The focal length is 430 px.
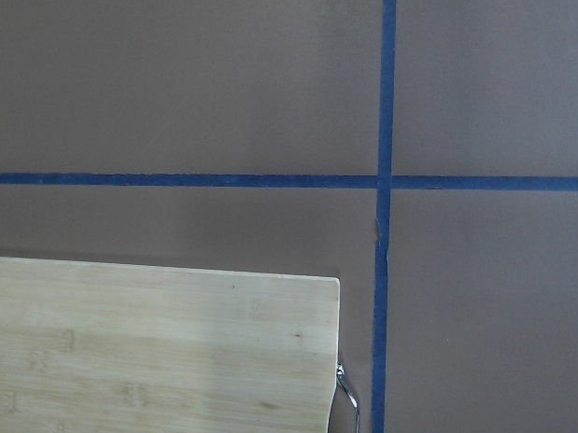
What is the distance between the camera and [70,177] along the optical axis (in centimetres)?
37.2

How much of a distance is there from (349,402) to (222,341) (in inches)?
4.31

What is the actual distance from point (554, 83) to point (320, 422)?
30.6cm

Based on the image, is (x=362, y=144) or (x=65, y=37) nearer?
(x=362, y=144)

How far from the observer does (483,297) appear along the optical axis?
0.322 m

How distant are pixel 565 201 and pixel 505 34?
0.131 metres

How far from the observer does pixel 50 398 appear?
355mm

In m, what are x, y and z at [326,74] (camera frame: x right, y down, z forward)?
(0.029, -0.112, 0.340)

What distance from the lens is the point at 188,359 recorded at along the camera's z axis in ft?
1.113

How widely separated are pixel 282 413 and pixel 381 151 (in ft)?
0.705

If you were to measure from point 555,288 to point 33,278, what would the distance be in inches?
16.18

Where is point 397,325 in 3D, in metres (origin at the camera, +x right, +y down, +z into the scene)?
(0.083, 0.084, 0.331)

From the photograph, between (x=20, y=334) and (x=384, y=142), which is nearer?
(x=384, y=142)

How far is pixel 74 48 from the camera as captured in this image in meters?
0.371

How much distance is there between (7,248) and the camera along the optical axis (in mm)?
380

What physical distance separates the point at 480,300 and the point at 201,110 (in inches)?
10.42

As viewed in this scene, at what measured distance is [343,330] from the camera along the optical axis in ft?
1.103

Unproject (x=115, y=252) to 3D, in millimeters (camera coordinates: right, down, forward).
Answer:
(-146, 30, 365)

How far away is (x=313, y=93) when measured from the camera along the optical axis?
0.341m

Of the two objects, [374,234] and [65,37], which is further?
[65,37]

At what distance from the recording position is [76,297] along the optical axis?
1.162ft
